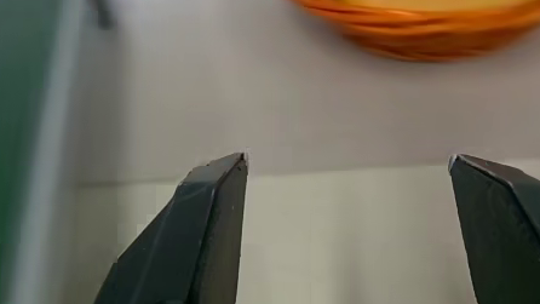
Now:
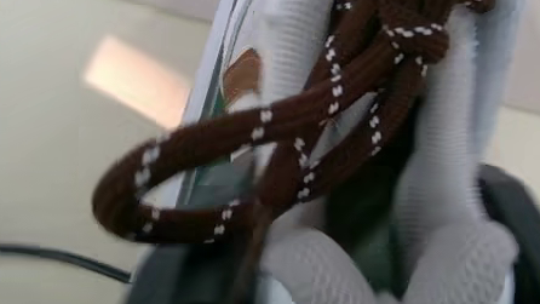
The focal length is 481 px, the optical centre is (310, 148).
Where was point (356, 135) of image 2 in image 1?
out of view
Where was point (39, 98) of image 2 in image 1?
out of view
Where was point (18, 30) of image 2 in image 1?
out of view
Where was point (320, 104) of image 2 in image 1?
moved
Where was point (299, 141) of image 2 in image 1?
out of view
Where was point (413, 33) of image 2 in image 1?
out of view
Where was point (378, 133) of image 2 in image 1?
out of view
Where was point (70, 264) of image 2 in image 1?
out of view
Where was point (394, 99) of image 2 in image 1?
out of view
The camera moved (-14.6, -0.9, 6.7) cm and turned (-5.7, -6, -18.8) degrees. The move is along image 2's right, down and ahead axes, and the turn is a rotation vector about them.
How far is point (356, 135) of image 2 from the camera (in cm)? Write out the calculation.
Match in image 1: out of view, so can't triangulate
Depth by eye ≈ 6.9 cm
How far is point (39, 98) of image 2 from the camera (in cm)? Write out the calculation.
Match in image 1: out of view, so can't triangulate
Depth by eye ≈ 24.6 cm
